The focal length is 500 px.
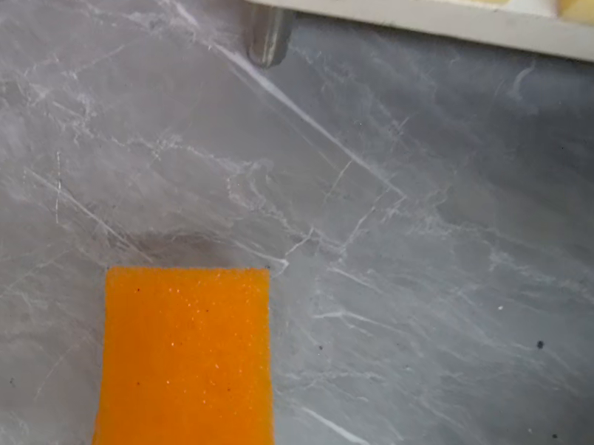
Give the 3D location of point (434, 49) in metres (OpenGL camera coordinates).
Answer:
(0.069, 0.088, -0.322)

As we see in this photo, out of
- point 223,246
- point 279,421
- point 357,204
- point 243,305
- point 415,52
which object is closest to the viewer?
point 243,305

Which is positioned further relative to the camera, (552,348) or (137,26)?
(137,26)

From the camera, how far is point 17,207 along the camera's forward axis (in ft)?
0.794

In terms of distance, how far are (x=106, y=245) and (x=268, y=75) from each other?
0.130 meters

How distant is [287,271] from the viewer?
0.258 metres

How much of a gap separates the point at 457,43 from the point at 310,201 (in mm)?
123

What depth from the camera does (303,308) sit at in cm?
25.2

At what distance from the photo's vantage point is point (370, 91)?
1.002ft

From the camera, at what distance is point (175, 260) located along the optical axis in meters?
0.249

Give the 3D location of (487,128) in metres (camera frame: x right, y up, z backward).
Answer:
(0.092, 0.044, -0.308)

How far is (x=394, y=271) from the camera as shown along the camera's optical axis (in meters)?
0.269

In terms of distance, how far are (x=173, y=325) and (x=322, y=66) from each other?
174 mm

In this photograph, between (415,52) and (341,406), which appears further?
(415,52)

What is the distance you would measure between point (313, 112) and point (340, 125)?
1.6cm

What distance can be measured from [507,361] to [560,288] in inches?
1.72

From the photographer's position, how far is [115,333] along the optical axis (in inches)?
7.49

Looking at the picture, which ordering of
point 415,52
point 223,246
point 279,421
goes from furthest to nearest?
point 415,52, point 223,246, point 279,421

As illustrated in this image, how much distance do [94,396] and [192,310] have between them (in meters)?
0.070

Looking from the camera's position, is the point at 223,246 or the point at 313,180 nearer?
the point at 223,246

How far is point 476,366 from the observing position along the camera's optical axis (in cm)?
25.8

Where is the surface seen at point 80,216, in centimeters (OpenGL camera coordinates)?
(-11.4, 0.4, -24.7)

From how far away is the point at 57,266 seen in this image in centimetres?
23.5
